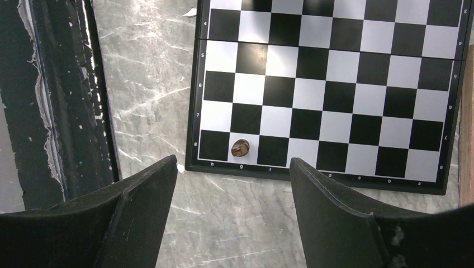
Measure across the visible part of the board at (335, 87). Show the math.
True size ≈ 27.7 cm
Endpoints: (193, 75), (459, 98)
Size in pixels = sqrt((459 - 193)^2 + (98 - 75)^2) = 267 px
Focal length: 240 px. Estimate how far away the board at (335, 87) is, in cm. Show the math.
Distance from the camera = focal length * true size / size in pixels = 240 * 27.7 / 267 = 24.9 cm
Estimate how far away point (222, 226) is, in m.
0.28
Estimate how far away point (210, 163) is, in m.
0.26
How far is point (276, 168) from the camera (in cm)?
26.0
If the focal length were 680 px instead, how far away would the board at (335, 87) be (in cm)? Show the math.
Distance from the camera = focal length * true size / size in pixels = 680 * 27.7 / 267 = 70.5 cm
